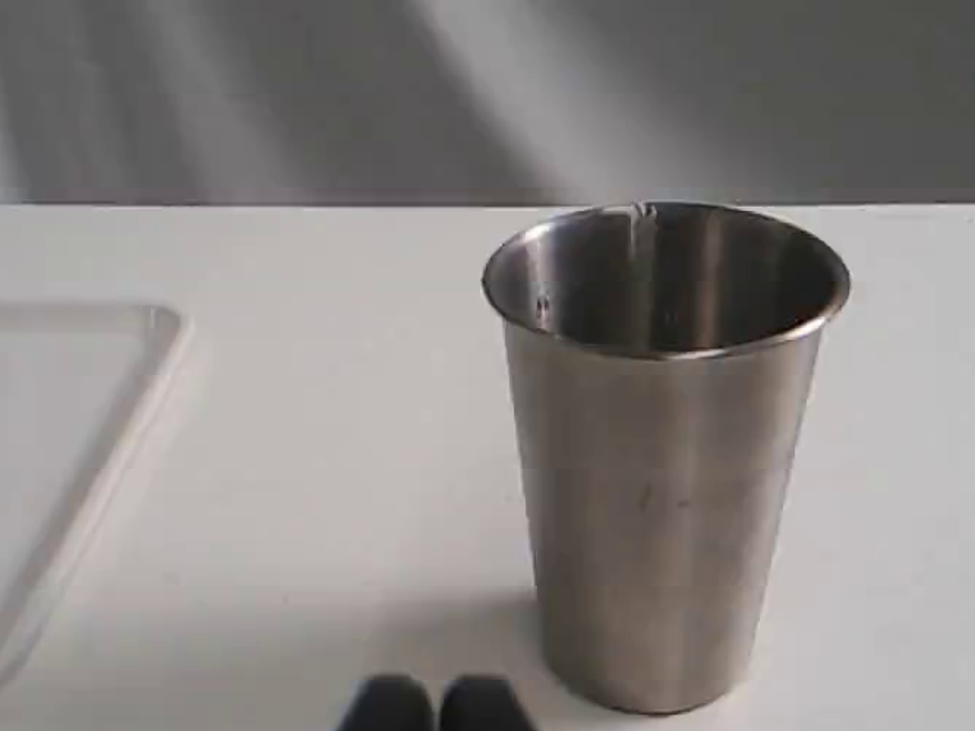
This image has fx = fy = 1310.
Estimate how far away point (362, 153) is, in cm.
107.3
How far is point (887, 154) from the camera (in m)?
1.05
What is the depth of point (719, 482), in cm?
31.6
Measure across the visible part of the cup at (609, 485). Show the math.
Real size ≈ 14.1 cm
Edge pixels: (557, 677), (688, 203)
Size in the image = √((688 − 557)² + (677 − 203)²) = 492 px
